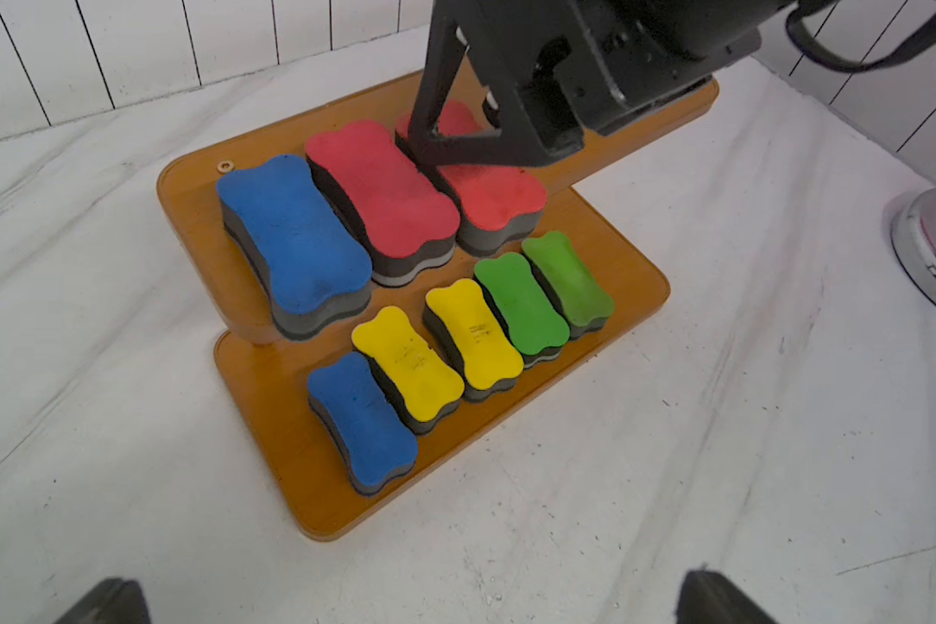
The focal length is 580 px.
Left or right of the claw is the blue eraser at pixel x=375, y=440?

left

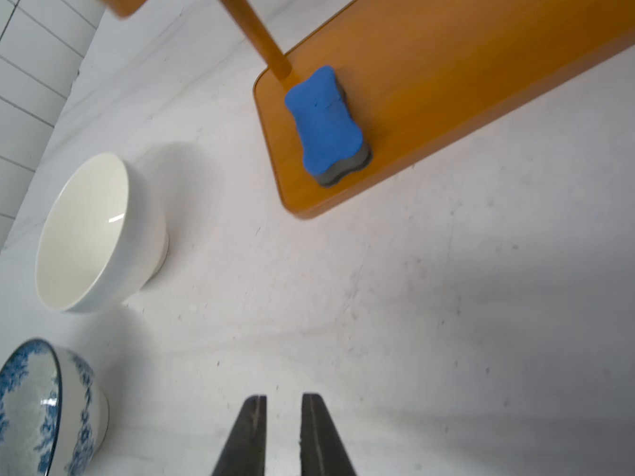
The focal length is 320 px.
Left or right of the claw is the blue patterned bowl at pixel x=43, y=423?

left

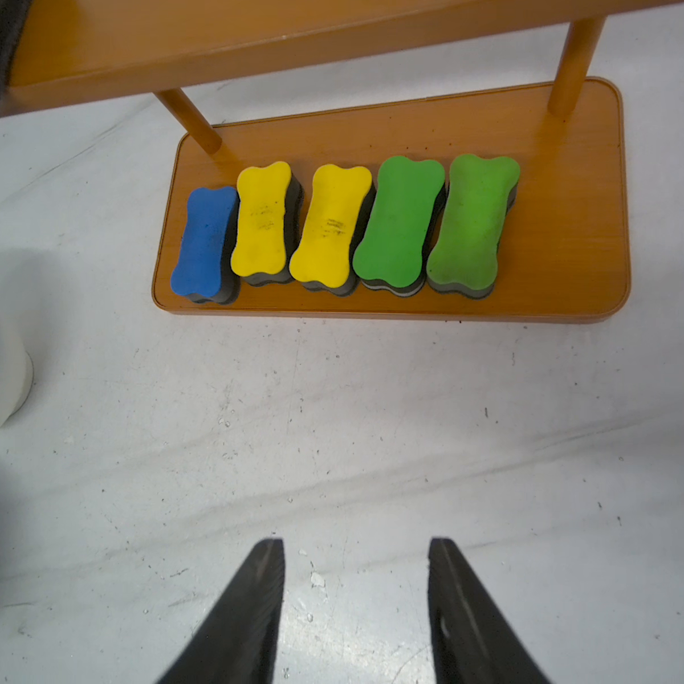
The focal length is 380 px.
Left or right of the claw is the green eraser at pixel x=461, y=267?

right

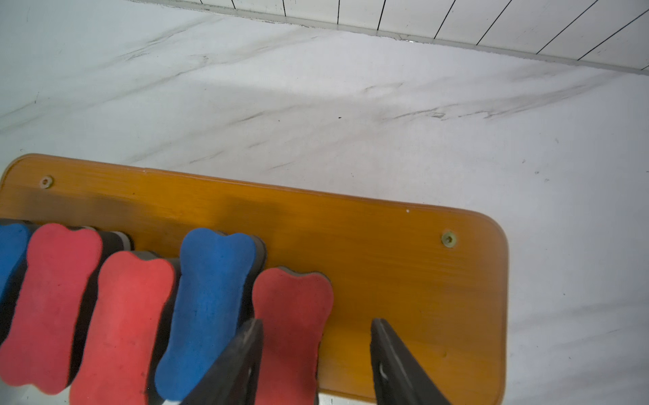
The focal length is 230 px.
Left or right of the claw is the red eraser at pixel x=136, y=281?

left

